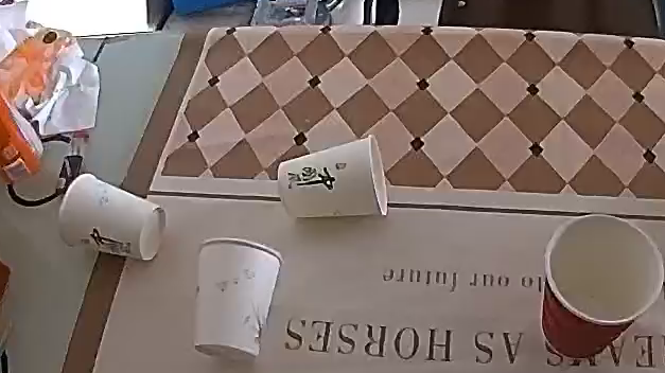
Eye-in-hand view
### Would light from a torch held at the red cup located at 600,287 have to travel right or left across the picture to reach the white cup located at 234,298?
left

### Tallying items from right to left across the image, does the white cup located at 234,298 get tallied before the red cup located at 600,287?
no

